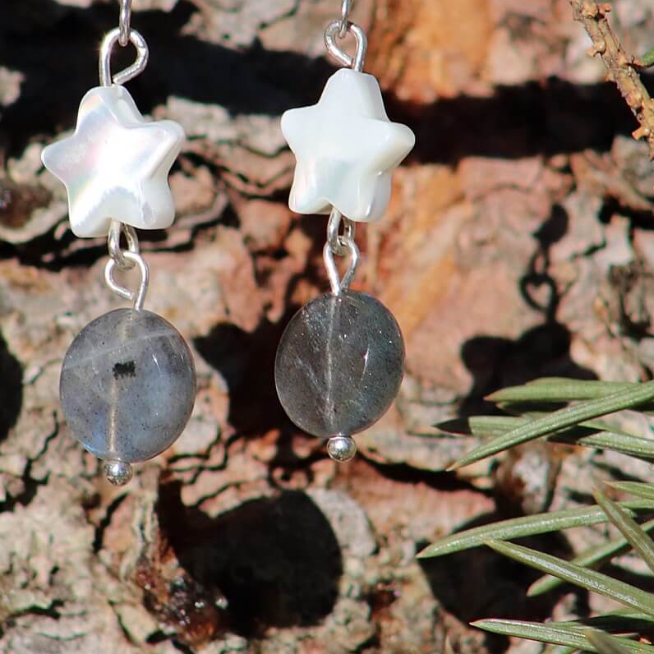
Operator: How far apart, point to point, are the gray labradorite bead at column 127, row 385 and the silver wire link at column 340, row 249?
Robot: 20 millimeters
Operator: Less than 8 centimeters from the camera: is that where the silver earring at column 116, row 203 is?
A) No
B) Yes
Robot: A) No
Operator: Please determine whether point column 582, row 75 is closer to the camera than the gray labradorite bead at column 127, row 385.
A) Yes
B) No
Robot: B) No
